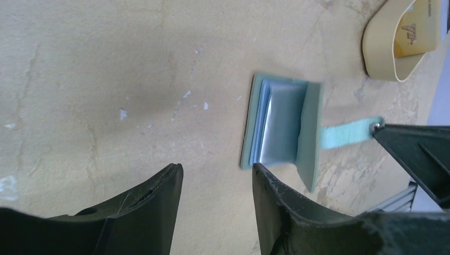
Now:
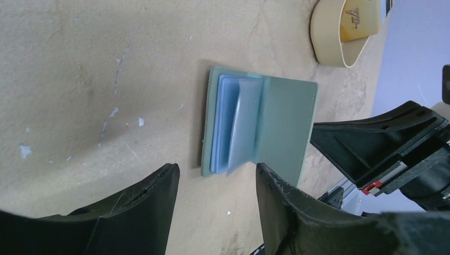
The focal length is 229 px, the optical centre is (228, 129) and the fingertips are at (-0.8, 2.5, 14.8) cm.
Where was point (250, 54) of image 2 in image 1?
[303, 60]
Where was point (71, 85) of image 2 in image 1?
[161, 67]
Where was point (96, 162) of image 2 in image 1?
[168, 133]
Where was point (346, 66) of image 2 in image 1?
[397, 79]
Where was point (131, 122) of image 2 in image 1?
[198, 105]
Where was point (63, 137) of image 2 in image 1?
[149, 108]
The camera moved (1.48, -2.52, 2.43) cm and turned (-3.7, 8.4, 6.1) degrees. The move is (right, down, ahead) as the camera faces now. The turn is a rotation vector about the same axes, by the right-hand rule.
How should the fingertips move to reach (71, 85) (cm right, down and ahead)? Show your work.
Same point in image 1: (161, 67)
Lens distortion: small
Without the rotation = (161, 67) rotated by (3.7, -8.4, -6.1) degrees = (113, 57)
Parallax in x = 113 - 71 = 42 px
Pixels from centre = 113 - 228 = -115 px
Depth = (focal length * move right - pixels from centre * move ahead) / parallax = (229 * 1.48 - (-115) * 2.43) / 42 = (338.92 - (-279.45)) / 42 = 618.37 / 42 = 14.7 cm
Right of the camera = (x - centre x) * depth / focal length = (71 - 228) * 14.7 / 229 = -10.1 cm
Down from the camera = (y - centre y) * depth / focal length = (85 - 129) * 14.7 / 229 = -2.8 cm
From the fingertips = (right, down, depth) - fingertips = (-10.1, -2.8, 14.7) - (-0.8, 2.5, 14.8) = (-9.3, -5.3, -0.1) cm
Would closing now pinch that exact spot? no
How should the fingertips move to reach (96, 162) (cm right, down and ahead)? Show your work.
Same point in image 1: (168, 133)
Lens distortion: small
Without the rotation = (168, 133) rotated by (3.7, -8.4, -6.1) degrees = (130, 127)
Parallax in y = 127 - 162 = -35 px
Pixels from centre = 127 - 129 = -2 px
Depth = (focal length * move down - pixels from centre * move ahead) / parallax = (229 * (-2.52) - (-2) * 2.43) / (-35) = (-577.08 - (-4.86)) / (-35) = -572.22 / (-35) = 16.3 cm
Right of the camera = (x - centre x) * depth / focal length = (96 - 228) * 16.3 / 229 = -9.4 cm
Down from the camera = (y - centre y) * depth / focal length = (162 - 129) * 16.3 / 229 = 2.3 cm
From the fingertips = (right, down, depth) - fingertips = (-9.4, 2.3, 16.3) - (-0.8, 2.5, 14.8) = (-8.6, -0.2, 1.5) cm
Would closing now pinch that exact spot? no
